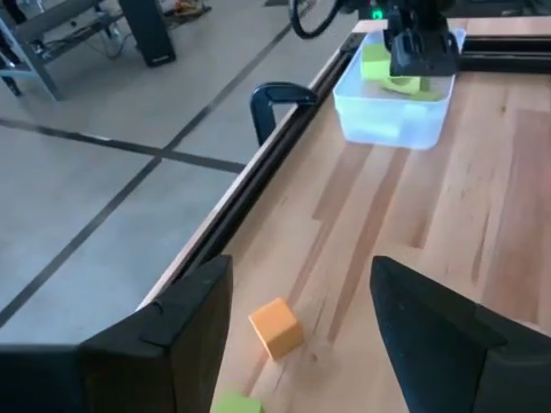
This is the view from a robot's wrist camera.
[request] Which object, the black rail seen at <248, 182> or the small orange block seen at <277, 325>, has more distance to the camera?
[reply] the black rail
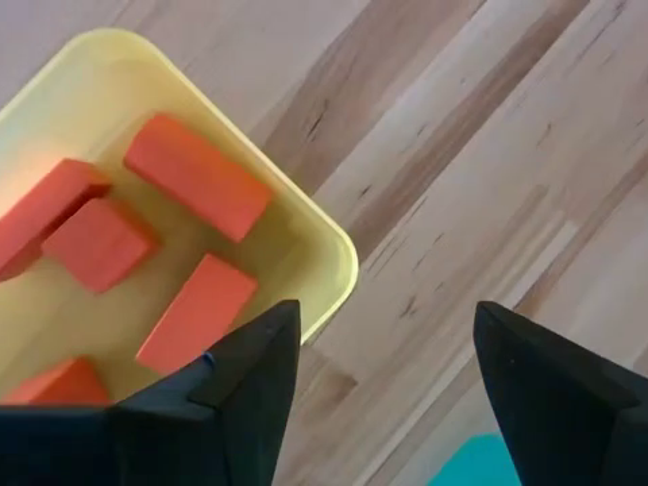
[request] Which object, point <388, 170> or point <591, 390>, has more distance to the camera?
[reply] point <388, 170>
